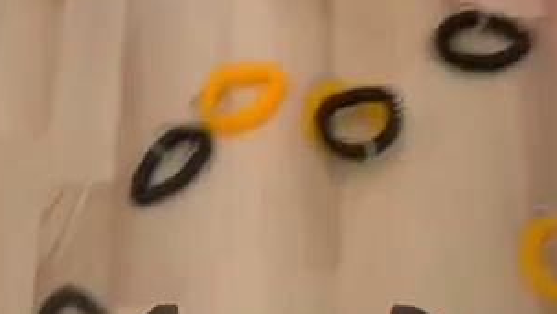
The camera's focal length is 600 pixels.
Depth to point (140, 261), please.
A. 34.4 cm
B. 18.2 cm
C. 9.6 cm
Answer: A.
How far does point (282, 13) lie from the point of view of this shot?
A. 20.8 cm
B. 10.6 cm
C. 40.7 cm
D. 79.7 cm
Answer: C.
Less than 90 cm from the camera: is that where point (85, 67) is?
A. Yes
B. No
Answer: A.
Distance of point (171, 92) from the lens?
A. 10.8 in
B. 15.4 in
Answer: B.
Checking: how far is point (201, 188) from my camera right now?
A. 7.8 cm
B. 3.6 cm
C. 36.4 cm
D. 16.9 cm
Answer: C.
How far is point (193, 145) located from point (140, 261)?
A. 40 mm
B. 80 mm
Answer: B.
